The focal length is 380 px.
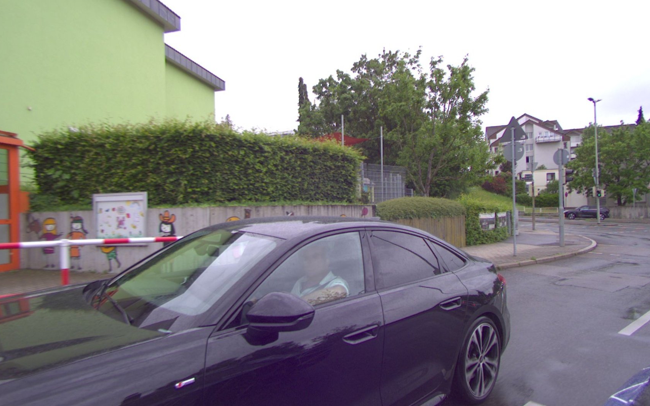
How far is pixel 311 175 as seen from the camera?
10.7 meters

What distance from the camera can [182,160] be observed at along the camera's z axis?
8381 mm

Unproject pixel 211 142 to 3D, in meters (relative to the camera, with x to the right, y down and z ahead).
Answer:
(-2.54, -1.30, 8.44)

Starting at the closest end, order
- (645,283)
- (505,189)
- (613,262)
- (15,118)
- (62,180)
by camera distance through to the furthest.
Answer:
(645,283), (62,180), (613,262), (15,118), (505,189)

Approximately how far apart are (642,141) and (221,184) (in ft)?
189

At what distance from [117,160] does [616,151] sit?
5252cm

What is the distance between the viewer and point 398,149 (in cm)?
3181

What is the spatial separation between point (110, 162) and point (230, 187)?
9.13ft

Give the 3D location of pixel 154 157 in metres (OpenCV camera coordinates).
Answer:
(-3.80, -0.97, 8.45)

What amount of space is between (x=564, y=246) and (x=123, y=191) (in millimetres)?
14128

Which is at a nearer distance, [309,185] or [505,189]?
[309,185]

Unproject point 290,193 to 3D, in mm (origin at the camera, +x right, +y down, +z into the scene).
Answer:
(-944, -251, 10236)

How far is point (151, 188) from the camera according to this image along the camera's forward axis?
8.57m

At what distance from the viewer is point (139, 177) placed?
8.59 metres

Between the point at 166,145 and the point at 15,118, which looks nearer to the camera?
the point at 166,145

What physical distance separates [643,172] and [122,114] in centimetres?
5321

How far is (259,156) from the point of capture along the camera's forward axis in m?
9.49

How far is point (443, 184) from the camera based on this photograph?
60.1 metres

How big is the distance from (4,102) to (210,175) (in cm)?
845

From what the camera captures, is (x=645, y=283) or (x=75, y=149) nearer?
(x=645, y=283)

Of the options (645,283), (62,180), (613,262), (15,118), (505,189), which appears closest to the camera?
(645,283)

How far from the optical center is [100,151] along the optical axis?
28.7 feet

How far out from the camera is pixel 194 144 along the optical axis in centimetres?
829
